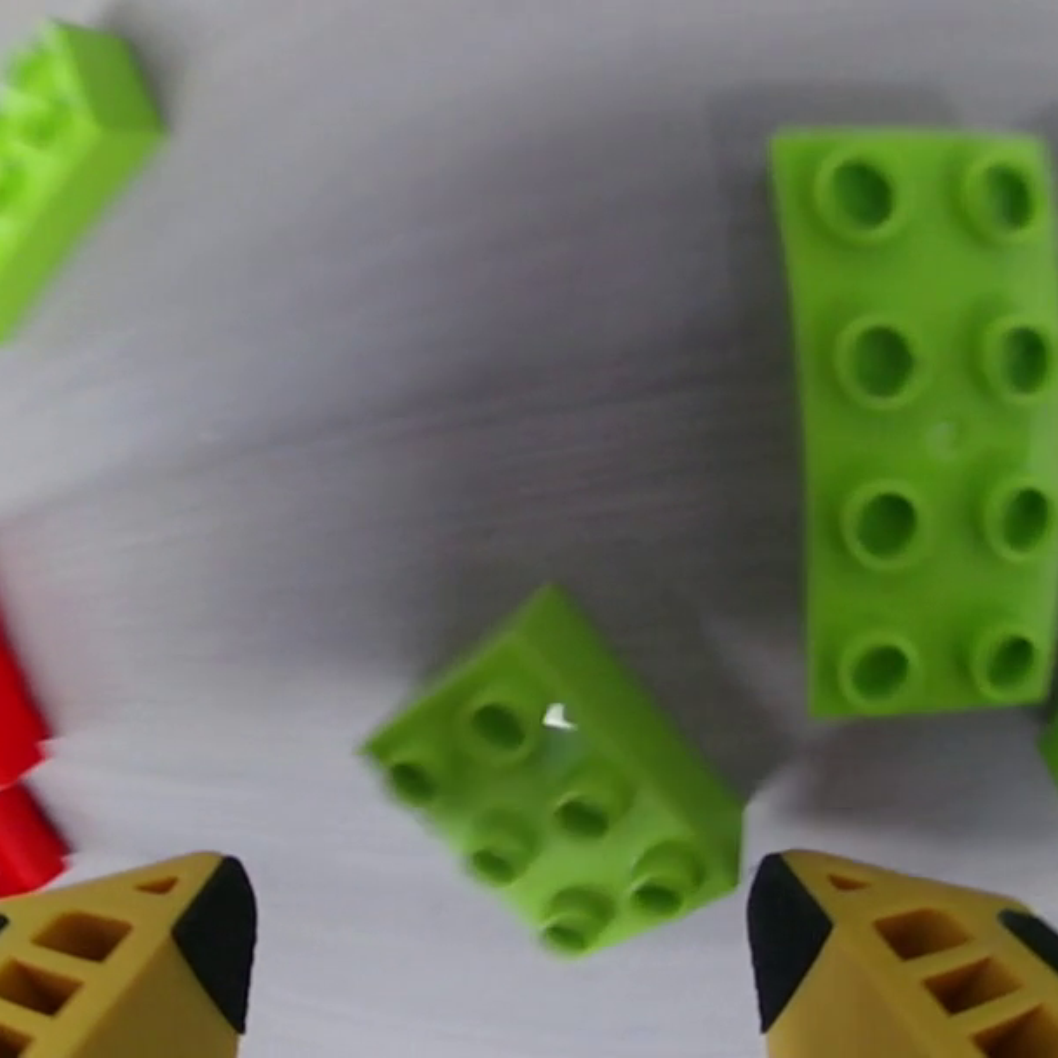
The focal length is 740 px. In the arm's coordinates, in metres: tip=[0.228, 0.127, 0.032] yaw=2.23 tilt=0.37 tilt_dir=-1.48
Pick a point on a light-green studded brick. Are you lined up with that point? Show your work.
Light-green studded brick: at (555, 794)
Going straight down, the gripper lands at: (535, 890)
Gap right in the image ≈ 0.001 m
Gap up in the image ≈ 0.017 m
Image right, in the arm's axes = (cos(yaw), sin(yaw)) = (cos(2.23), sin(2.23)) = (-0.612, 0.790)
Image up, in the arm's axes = (-sin(yaw), cos(yaw)) = (-0.790, -0.612)
Move = gap right × image right + gap up × image up = 0.001 × (-0.612, 0.790) + 0.017 × (-0.790, -0.612) = (-0.014, -0.010) m
New position = tip + move = (0.228, 0.127) + (-0.014, -0.010) = (0.214, 0.117) m
Length of the move = √((-0.014)² + (-0.010)²) = 0.017 m
Lined up (within 0.02 m)? 0.017 < 0.02, so yes
